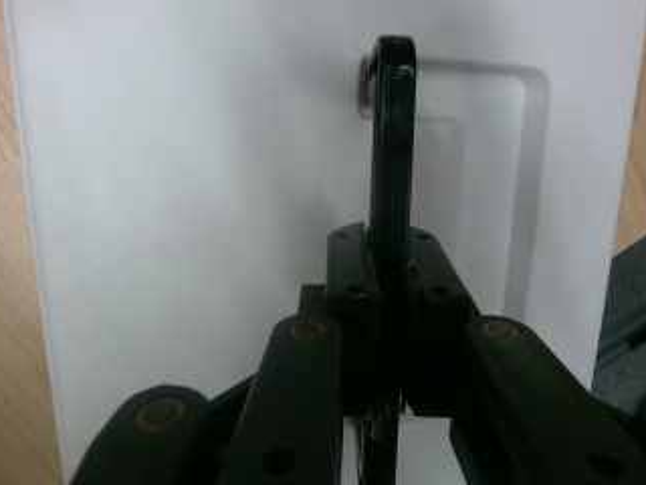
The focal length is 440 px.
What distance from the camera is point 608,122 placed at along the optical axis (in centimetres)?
20.7

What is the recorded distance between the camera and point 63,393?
0.577ft

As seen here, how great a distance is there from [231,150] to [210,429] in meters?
0.126

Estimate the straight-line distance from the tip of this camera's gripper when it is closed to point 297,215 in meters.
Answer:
0.076

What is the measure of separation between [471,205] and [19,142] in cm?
18.1

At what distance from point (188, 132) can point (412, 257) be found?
110 millimetres

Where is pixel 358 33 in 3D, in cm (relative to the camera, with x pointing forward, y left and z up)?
(17.2, -1.4, 8.2)

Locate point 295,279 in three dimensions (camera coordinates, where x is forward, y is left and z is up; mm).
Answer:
(188, 11, -16)

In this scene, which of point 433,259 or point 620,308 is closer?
point 433,259

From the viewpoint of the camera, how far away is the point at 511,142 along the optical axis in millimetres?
198

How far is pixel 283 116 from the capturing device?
173mm

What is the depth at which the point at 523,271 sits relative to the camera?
0.702 ft

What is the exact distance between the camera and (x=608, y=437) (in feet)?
0.167

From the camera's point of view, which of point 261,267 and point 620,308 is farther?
point 620,308

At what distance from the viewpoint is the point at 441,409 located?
0.266 feet

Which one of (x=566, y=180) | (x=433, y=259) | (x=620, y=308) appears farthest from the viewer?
(x=620, y=308)

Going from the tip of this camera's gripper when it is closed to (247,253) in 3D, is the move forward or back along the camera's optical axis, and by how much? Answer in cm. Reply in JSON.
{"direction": "forward", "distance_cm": 6.9}

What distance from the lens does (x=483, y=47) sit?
185 millimetres

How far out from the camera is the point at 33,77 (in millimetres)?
151

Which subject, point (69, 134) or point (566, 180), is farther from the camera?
point (566, 180)

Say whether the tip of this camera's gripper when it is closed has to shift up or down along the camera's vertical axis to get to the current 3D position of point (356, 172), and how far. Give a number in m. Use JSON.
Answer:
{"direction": "up", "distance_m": 0.036}

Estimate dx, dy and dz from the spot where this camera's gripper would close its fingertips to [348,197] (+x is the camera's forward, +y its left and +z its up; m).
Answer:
(0.074, 0.001, 0.026)

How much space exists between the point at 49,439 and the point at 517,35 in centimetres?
25.8

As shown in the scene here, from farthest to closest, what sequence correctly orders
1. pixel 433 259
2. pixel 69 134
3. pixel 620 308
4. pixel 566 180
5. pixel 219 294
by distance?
pixel 620 308
pixel 566 180
pixel 219 294
pixel 69 134
pixel 433 259

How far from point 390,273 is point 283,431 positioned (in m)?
0.043

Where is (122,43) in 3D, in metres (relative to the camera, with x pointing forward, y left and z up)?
(0.154, 0.070, 0.070)
